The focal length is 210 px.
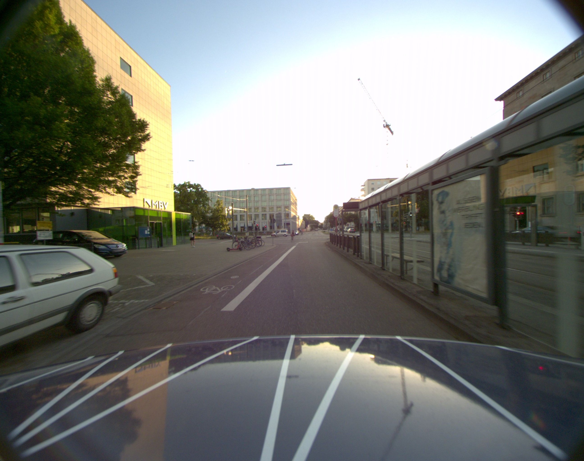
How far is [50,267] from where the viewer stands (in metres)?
3.07

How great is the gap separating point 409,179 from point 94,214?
2553cm

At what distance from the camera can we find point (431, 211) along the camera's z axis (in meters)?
3.93

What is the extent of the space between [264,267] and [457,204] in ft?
24.6

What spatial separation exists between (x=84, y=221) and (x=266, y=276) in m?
21.0

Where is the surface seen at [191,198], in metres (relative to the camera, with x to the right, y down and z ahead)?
(-28.86, -9.69, 58.16)

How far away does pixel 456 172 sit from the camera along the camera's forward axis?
11.0 ft

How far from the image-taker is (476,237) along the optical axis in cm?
293

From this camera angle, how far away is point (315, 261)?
10988 millimetres

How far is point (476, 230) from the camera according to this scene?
2944 mm

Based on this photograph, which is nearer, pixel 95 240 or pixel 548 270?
pixel 548 270

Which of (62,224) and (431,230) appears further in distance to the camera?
(62,224)

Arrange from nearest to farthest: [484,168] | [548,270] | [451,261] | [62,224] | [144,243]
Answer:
[484,168] < [451,261] < [548,270] < [62,224] < [144,243]

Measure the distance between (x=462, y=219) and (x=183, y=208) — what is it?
71666 millimetres

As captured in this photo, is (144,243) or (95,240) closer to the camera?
(95,240)

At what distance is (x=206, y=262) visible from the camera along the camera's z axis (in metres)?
10.9

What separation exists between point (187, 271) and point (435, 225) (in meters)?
8.78

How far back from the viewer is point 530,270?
7562 mm

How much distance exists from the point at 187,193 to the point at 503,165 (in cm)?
6818

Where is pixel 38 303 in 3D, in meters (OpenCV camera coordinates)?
(-3.34, 0.93, 2.69)

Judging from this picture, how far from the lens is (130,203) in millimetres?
22695

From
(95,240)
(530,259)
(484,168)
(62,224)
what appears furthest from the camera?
(62,224)

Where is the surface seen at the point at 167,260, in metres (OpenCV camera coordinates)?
(-7.13, 1.56, 11.59)
